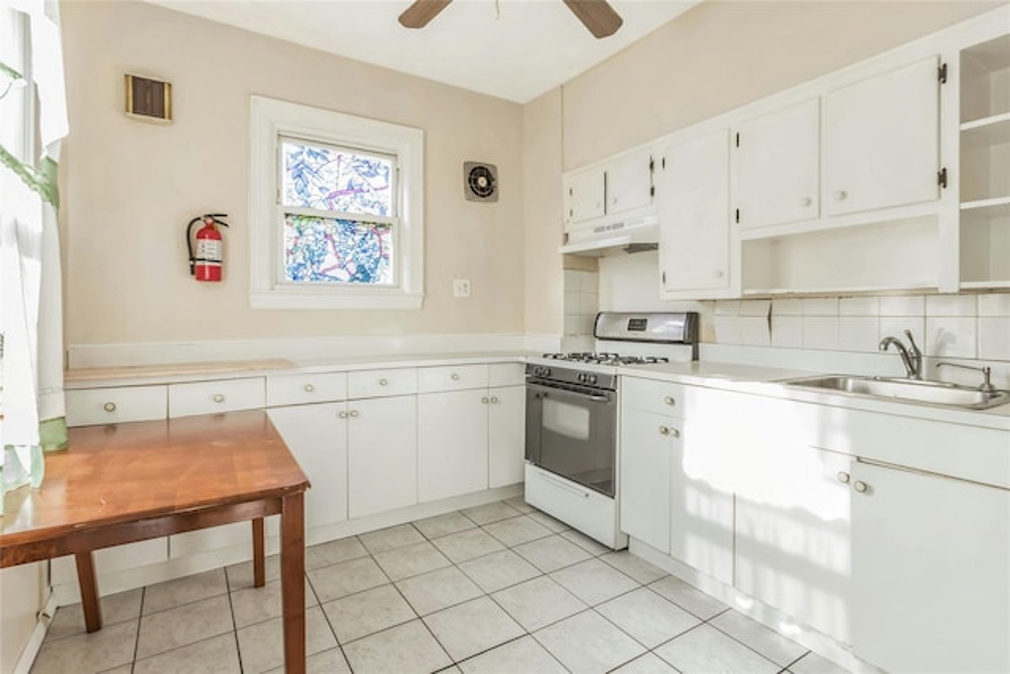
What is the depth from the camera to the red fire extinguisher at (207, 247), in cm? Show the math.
Edge pixels: (208, 213), (204, 282)
Real size parallel to the image plane ≈ 35.3 cm
Apparent size = √((208 − 204)² + (282 − 213)²) = 69 px
Focal length ≈ 510 px
Distance = focal length × real size / apparent size = 510 × 35.3 / 69 = 260.9 cm
